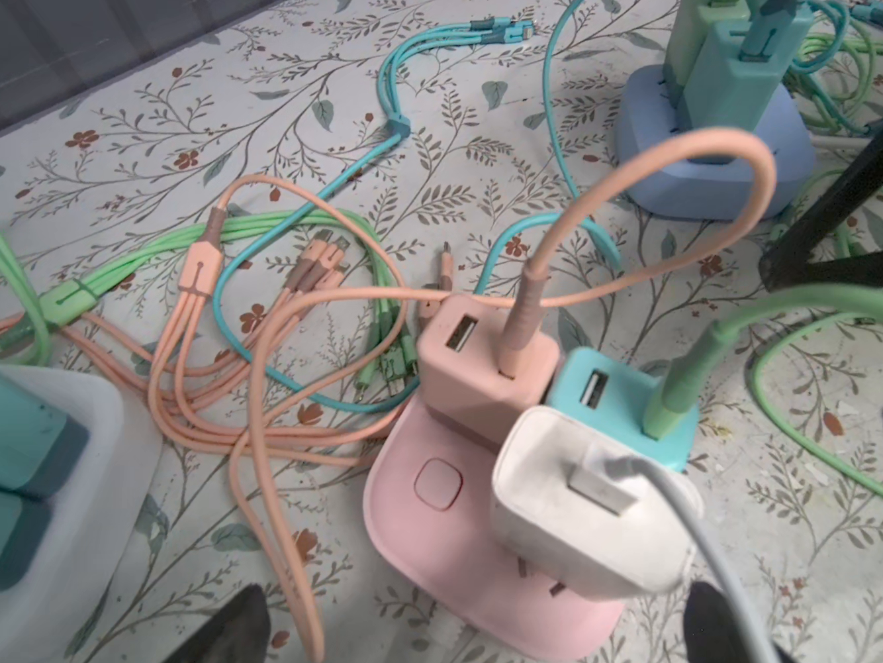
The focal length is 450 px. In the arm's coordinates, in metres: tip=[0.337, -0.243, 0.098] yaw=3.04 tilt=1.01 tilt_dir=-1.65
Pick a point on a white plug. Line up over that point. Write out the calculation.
White plug: pixel (582, 514)
Spot straight below the gripper: (476, 622)
Gap right in the image ≈ 0.025 m
Gap up in the image ≈ 0.018 m
Image right, in the arm's axes = (cos(yaw), sin(yaw)) = (cos(3.04), sin(3.04)) = (-0.995, 0.101)
Image up, in the arm's axes = (-sin(yaw), cos(yaw)) = (-0.101, -0.995)
Move = gap right × image right + gap up × image up = 0.025 × (-0.995, 0.101) + 0.018 × (-0.101, -0.995) = (-0.027, -0.015) m
Target = tip + move = (0.337, -0.243) + (-0.027, -0.015) = (0.310, -0.258) m
Length of the move = √((-0.027)² + (-0.015)²) = 0.031 m
Lined up already (within 0.02 m)? 0.031 ≥ 0.02, so no
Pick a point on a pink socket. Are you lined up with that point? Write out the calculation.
Pink socket: pixel (443, 562)
Spot straight below the gripper: (476, 622)
Gap right in the image ≈ -0.011 m
Gap up in the image ≈ 0.017 m
Image right, in the arm's axes = (cos(yaw), sin(yaw)) = (cos(3.04), sin(3.04)) = (-0.995, 0.101)
Image up, in the arm's axes = (-sin(yaw), cos(yaw)) = (-0.101, -0.995)
Move = gap right × image right + gap up × image up = -0.011 × (-0.995, 0.101) + 0.017 × (-0.101, -0.995) = (0.009, -0.018) m
Target = tip + move = (0.337, -0.243) + (0.009, -0.018) = (0.346, -0.261) m
Length of the move = √(0.009² + (-0.018)²) = 0.02012 m
Lined up (within 0.02 m)? 0.02012 ≥ 0.02, so no
